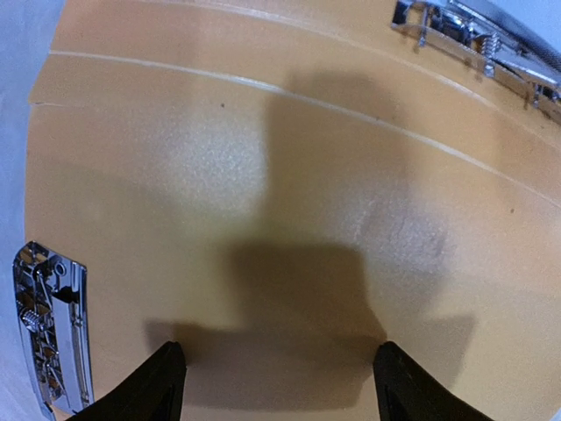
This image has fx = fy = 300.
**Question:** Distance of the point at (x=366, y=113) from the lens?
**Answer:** 7.8 centimeters

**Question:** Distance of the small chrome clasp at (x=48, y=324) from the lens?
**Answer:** 8.8 centimeters

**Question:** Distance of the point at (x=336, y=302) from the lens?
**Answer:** 8.8 centimeters

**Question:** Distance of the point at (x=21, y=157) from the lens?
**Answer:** 8.4 centimeters

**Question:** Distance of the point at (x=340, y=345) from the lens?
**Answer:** 9.1 centimeters

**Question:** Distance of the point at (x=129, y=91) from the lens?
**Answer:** 7.8 centimeters

